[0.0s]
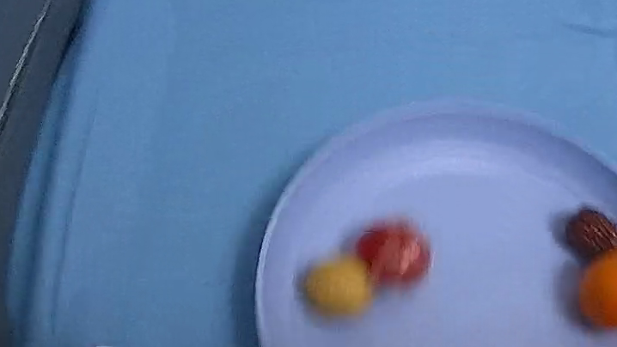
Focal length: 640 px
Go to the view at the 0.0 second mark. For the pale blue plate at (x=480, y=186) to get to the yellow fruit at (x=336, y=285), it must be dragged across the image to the left.
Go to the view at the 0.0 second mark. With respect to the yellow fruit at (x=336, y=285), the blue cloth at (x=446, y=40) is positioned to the right in the frame.
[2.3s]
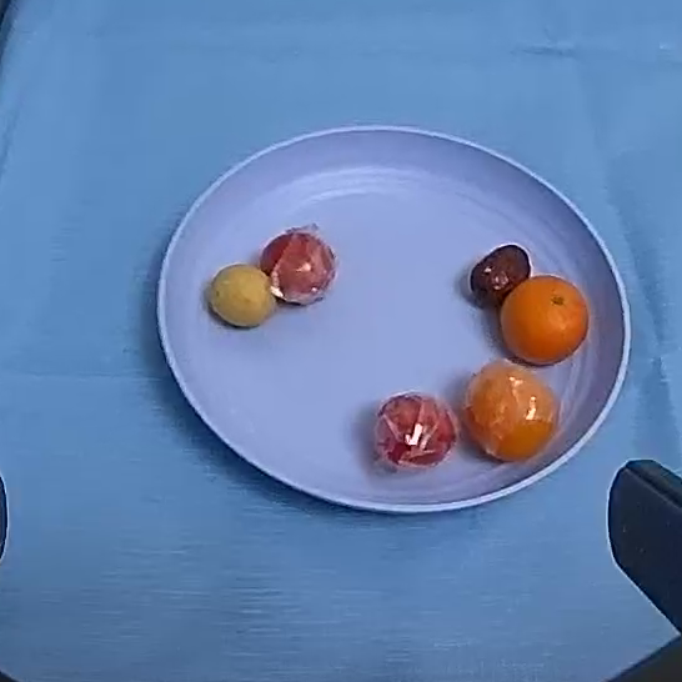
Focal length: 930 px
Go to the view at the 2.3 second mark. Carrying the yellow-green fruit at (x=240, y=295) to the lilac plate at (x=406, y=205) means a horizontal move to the right in the frame.
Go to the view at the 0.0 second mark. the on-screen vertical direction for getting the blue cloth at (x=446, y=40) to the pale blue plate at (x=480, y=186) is down
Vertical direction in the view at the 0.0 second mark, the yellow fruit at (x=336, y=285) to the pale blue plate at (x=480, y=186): up.
